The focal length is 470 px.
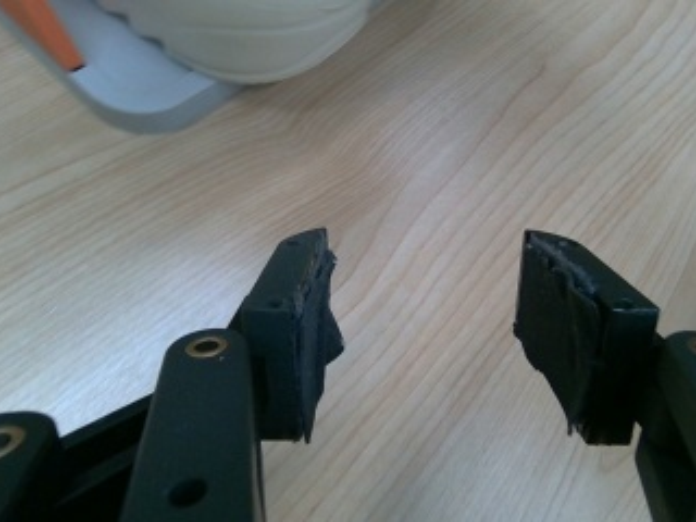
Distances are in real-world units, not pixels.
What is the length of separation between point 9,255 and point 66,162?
0.121ft

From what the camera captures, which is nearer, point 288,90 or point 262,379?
point 262,379

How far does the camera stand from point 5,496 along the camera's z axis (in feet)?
0.165

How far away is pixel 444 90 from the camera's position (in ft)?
0.723

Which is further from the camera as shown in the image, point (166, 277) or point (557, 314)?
point (166, 277)

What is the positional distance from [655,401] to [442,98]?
17.8cm

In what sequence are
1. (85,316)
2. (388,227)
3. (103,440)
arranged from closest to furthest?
(103,440) → (85,316) → (388,227)

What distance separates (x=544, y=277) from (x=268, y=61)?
0.126 m

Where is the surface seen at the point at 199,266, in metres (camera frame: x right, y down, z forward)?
(-0.051, 0.002, 0.165)

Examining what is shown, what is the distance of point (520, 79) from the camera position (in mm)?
235

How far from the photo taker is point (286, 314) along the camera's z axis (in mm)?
74

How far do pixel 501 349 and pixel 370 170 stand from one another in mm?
88

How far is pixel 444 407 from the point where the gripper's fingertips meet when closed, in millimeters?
75

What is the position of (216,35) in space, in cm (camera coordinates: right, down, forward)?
(-4.4, -7.5, 16.0)

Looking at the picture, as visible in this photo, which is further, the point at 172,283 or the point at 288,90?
the point at 288,90

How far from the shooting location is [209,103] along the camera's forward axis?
0.606 ft

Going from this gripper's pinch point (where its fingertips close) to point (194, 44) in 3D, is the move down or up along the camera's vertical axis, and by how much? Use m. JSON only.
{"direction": "up", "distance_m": 0.077}

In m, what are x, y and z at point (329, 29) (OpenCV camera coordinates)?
(-0.006, -0.081, 0.165)

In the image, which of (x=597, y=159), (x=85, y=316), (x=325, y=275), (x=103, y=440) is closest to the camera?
(x=103, y=440)

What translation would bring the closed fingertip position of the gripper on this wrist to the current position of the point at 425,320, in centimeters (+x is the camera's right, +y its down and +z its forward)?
(1.2, 2.0, 6.4)

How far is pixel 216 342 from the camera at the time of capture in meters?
0.075

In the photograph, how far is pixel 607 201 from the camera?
21.8 centimetres

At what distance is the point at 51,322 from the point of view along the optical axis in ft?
0.488

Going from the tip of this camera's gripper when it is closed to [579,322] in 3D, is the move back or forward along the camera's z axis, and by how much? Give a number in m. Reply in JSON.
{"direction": "back", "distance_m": 0.033}

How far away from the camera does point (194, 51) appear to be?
0.170 meters

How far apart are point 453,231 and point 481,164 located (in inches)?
1.55

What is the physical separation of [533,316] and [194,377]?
0.067m
